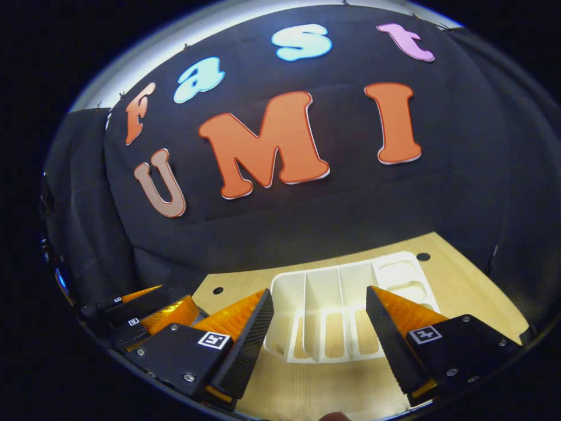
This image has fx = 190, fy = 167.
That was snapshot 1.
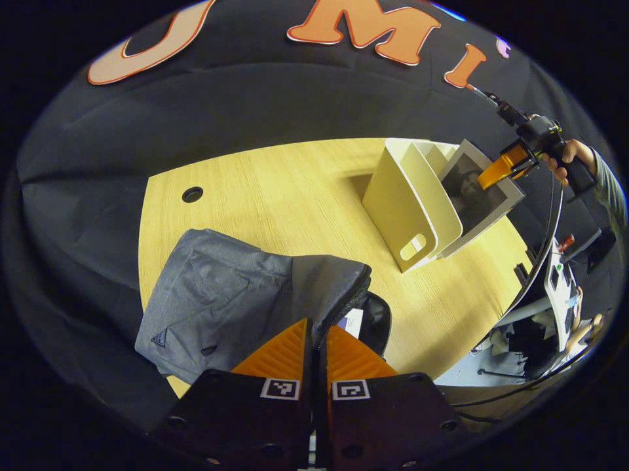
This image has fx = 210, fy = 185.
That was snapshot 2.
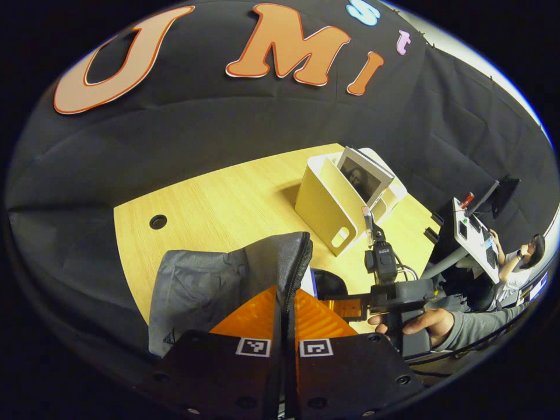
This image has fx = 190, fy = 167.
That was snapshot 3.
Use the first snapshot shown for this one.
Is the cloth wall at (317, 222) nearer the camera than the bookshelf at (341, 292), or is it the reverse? bookshelf
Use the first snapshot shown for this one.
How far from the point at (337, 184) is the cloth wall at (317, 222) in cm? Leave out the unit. 15.9
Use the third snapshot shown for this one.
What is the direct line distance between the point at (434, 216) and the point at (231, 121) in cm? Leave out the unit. 101.7
